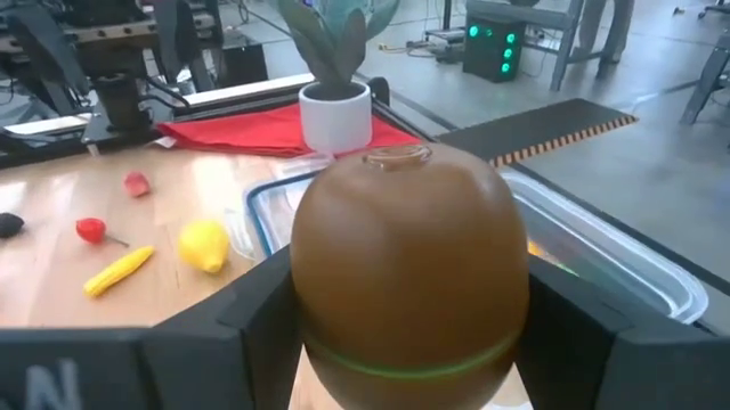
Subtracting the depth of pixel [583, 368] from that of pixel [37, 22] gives 21.9 centimetres.
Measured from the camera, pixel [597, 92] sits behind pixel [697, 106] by 45.9 centimetres.
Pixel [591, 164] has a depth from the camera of 201.1 centimetres.
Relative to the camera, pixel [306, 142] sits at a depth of 52.3 centimetres.
